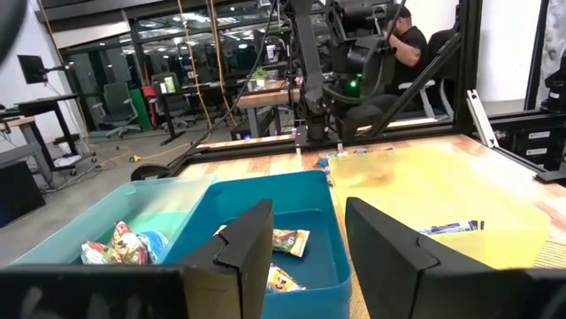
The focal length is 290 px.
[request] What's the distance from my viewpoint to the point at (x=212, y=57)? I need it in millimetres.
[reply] Approx. 4307 millimetres.
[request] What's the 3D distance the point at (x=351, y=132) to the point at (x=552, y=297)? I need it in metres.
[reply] Approx. 0.595 metres.
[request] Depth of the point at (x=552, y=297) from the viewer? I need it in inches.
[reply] Approx. 1.4 inches.
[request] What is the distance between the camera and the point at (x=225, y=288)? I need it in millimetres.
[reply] Approx. 49 millimetres.
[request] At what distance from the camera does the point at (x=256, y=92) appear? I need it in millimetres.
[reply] Approx. 2101 millimetres.
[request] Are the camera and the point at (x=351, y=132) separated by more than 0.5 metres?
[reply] Yes.
